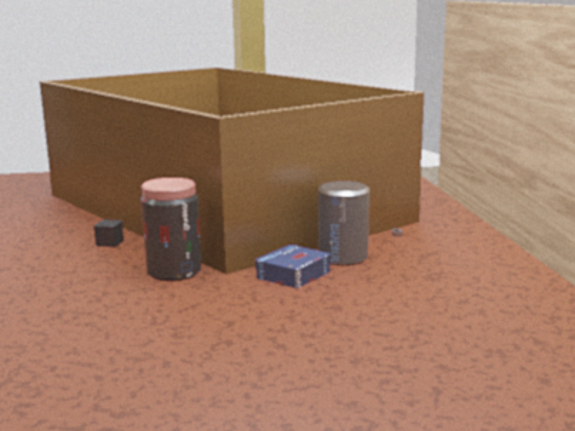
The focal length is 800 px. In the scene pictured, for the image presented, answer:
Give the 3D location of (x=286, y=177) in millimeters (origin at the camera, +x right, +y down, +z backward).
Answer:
(-2, -54, -1154)

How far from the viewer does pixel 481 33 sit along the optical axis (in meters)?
1.632

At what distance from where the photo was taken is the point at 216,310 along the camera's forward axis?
99.6cm

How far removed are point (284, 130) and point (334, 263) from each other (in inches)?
7.97

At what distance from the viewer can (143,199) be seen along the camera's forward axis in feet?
3.560

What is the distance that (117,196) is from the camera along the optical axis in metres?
1.346

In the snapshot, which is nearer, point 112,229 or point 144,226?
point 144,226

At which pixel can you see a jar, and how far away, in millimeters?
(171, 229), 1072 millimeters

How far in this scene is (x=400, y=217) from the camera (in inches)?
52.25

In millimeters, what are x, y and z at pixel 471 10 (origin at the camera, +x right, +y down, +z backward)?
(385, -427, -1680)

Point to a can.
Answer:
(344,221)

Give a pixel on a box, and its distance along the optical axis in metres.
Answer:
[293,266], 1.066 metres

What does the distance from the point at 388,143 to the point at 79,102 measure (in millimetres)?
540

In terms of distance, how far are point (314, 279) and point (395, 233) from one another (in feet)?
0.784

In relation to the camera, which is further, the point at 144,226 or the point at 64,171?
the point at 64,171

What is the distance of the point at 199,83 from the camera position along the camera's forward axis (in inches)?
67.89

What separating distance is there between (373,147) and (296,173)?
0.516 feet

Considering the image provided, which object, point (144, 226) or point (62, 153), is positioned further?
point (62, 153)

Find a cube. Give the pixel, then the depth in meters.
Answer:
(109, 233), 1.245 meters

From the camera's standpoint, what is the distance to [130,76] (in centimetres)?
162.2

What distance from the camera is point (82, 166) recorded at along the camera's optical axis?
143.6 centimetres
